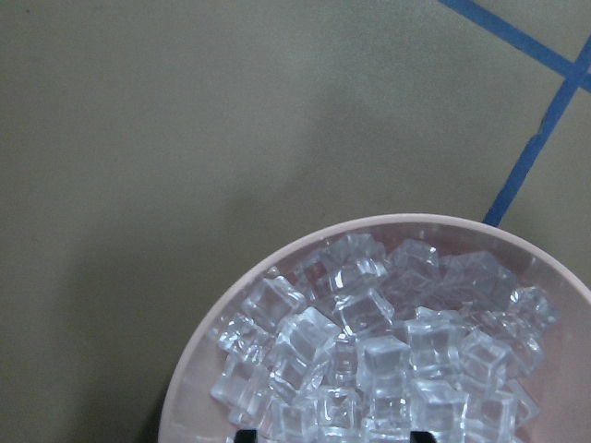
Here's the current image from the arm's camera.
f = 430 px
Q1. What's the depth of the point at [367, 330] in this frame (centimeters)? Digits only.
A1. 21.5

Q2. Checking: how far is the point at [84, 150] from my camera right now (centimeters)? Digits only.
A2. 25.7

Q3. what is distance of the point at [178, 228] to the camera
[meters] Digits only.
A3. 0.262

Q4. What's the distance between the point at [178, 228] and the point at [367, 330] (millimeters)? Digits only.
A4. 128

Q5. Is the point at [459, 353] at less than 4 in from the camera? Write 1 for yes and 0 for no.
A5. 0

